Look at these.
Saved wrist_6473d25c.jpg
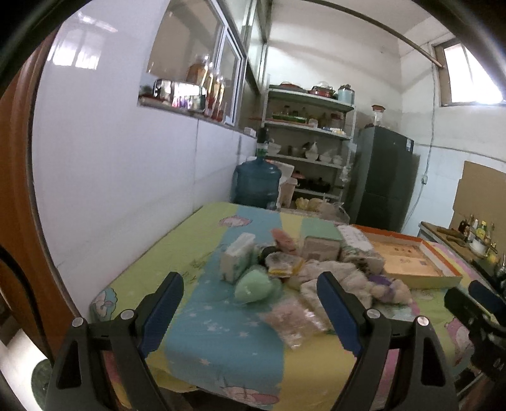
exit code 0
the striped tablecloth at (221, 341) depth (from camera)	7.2 in
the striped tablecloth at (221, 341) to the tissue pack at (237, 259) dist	4.5 in
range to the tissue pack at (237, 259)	10.3 in
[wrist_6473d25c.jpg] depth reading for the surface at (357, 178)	77.4 in
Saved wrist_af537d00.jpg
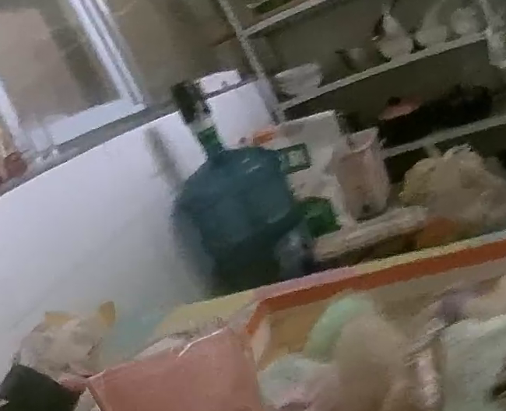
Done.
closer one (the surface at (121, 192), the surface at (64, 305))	the surface at (64, 305)
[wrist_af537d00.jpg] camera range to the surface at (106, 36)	51.6 in
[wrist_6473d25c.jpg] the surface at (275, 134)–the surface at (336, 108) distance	32.9 in
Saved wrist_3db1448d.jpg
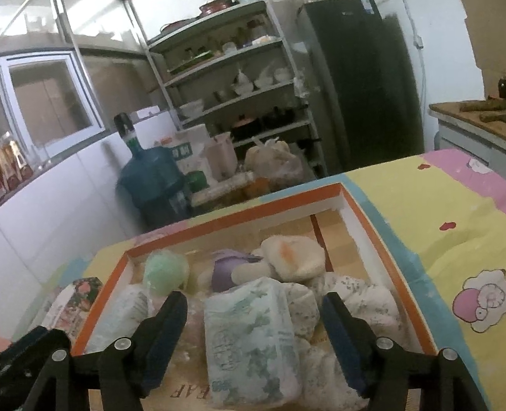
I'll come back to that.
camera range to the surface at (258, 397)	3.5 in
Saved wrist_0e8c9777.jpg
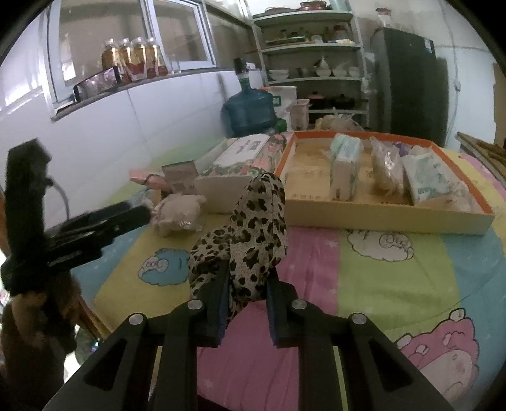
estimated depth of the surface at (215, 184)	8.3 in
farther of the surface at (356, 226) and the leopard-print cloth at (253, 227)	the surface at (356, 226)
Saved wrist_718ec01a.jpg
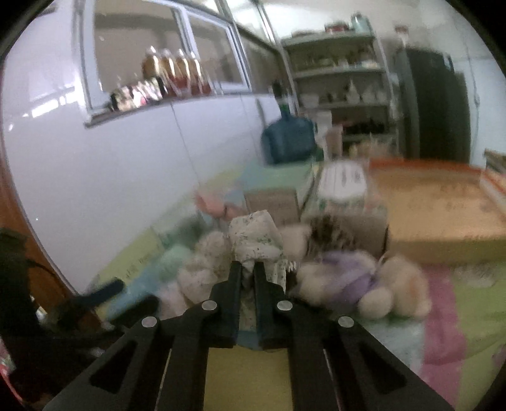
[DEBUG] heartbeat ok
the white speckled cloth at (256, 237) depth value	5.0 in
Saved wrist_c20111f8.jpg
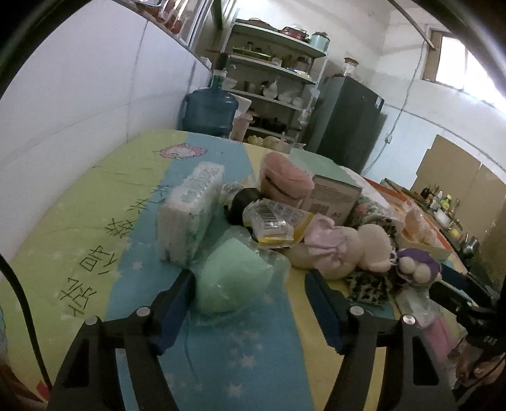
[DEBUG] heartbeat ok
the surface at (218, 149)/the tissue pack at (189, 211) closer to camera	the tissue pack at (189, 211)
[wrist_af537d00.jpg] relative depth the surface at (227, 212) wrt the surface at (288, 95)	-35.9 in
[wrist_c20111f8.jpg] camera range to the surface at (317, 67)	58.6 in
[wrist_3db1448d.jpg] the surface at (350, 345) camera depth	2.7 in
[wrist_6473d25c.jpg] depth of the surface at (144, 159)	11.3 in
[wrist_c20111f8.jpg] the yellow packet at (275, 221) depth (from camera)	6.1 in
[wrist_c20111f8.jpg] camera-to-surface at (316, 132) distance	72.4 in
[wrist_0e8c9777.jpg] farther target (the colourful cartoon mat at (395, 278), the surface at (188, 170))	the surface at (188, 170)
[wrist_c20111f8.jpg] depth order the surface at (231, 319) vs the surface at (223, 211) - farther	the surface at (223, 211)
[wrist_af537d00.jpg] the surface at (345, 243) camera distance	42.0 in
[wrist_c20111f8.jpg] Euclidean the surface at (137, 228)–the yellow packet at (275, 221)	4.7 in
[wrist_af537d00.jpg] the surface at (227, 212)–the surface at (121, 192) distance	10.1 in
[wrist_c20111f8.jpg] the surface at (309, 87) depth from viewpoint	64.6 in
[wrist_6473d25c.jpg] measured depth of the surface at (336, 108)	72.1 in
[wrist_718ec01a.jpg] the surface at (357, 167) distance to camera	8.7 in
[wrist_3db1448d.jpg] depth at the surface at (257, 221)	10.6 in
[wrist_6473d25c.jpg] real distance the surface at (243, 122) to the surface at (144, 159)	66.2 in
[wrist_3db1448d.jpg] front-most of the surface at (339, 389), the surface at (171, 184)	the surface at (339, 389)
